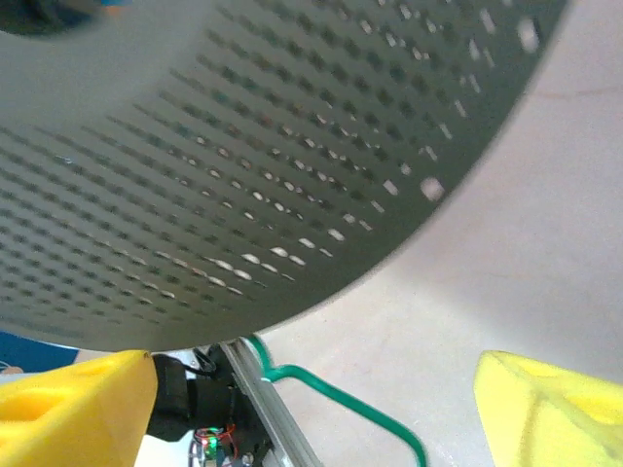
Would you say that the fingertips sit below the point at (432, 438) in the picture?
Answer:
no
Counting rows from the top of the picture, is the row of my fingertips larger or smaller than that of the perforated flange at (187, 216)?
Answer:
larger
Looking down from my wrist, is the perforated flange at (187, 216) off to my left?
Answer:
yes
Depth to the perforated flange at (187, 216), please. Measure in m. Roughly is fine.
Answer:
about 0.08 metres
